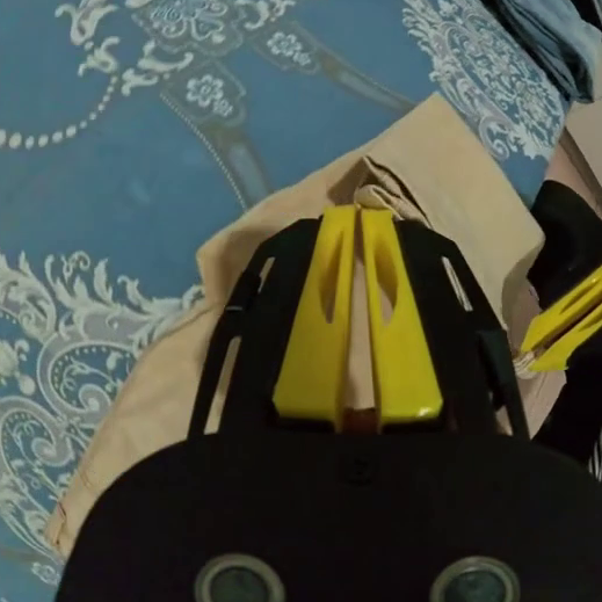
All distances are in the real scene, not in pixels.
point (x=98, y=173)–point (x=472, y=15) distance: 28.5 in
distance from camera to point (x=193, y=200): 12.4 in
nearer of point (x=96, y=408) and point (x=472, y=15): Point (x=96, y=408)
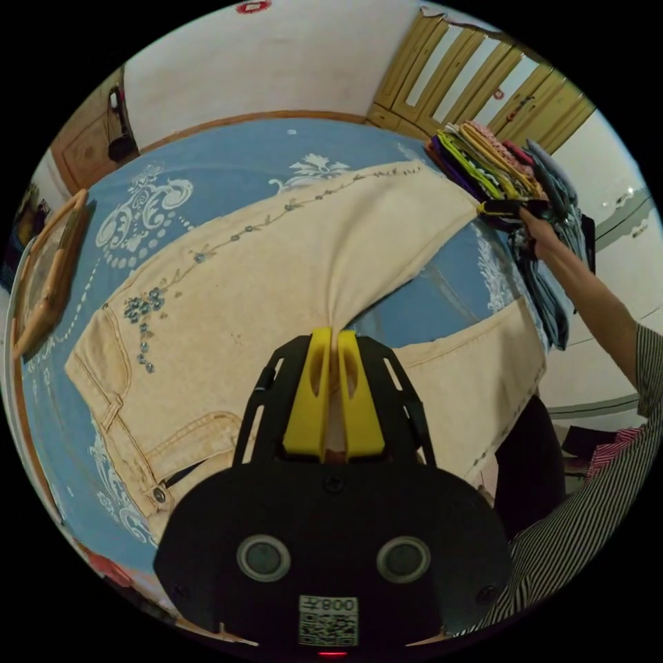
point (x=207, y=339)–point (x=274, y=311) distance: 3.9 in
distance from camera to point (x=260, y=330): 9.5 in
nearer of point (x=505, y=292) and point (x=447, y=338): Point (x=447, y=338)
